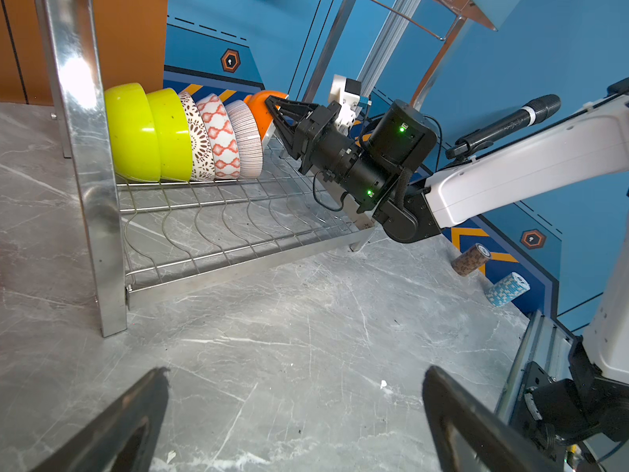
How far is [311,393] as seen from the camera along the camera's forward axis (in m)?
0.300

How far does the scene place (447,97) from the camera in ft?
2.352

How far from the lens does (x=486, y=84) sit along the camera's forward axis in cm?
65.9

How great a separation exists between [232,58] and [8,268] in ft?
1.686

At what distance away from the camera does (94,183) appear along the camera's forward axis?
153 mm

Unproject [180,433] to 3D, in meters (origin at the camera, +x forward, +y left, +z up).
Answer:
(0.224, 0.117, -0.160)

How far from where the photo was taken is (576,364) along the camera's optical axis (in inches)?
15.07

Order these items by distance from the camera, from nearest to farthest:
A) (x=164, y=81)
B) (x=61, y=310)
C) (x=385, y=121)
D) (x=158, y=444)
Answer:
(x=158, y=444) → (x=61, y=310) → (x=385, y=121) → (x=164, y=81)

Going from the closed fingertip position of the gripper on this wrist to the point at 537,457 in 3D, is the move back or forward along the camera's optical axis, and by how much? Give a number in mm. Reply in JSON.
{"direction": "back", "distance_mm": 31}

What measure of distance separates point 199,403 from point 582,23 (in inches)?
34.44

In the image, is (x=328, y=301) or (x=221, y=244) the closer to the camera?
(x=221, y=244)

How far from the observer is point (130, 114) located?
0.270m

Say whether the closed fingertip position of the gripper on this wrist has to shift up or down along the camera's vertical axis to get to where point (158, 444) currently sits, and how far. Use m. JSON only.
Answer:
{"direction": "down", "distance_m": 0.113}

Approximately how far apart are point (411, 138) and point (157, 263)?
335mm

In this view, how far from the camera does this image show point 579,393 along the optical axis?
0.374 m

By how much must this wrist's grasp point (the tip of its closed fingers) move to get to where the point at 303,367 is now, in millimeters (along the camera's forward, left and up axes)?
(218, 8, -96)

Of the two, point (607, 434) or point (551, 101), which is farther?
point (551, 101)

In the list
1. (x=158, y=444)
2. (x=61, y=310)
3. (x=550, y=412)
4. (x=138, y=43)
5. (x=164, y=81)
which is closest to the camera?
(x=158, y=444)

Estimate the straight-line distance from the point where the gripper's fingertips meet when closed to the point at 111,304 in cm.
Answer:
20.2

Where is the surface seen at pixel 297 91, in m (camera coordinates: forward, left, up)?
(0.728, 0.050, 0.376)

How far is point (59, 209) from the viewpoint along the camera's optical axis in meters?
0.295

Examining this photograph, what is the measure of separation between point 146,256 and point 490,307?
0.651 metres

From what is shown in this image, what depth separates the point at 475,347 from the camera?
48.3cm

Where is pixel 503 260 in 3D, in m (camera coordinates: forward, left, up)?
(0.705, -0.476, -0.057)

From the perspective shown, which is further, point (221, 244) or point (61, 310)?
point (221, 244)

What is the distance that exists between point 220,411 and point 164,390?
194mm

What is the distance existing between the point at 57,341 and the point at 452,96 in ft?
2.880
